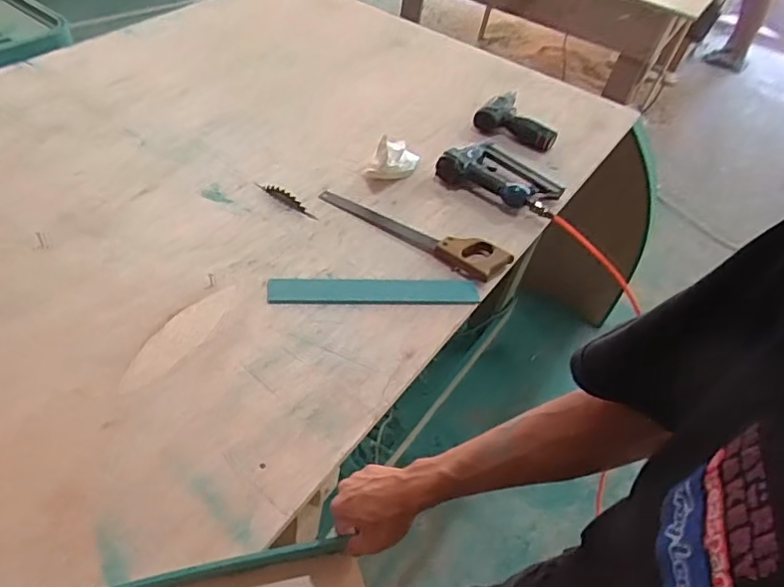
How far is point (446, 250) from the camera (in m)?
1.04
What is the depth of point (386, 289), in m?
0.97
